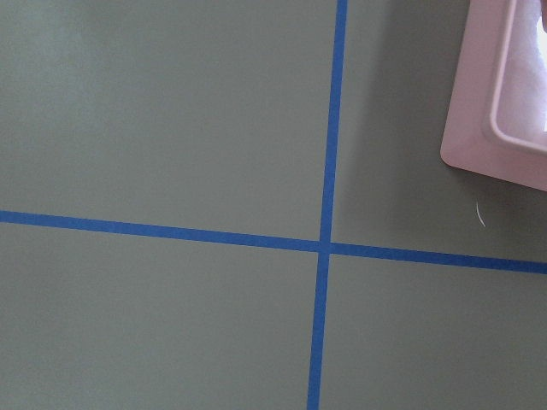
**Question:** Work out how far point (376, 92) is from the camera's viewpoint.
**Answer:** 0.364 m.

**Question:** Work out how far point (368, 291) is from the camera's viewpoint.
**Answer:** 0.344 m.

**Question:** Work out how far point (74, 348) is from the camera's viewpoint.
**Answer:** 0.334 m.

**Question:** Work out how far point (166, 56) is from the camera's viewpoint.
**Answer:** 0.363 m.

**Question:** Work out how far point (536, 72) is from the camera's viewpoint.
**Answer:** 0.364 m.

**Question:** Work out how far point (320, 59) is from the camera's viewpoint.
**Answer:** 0.367 m.

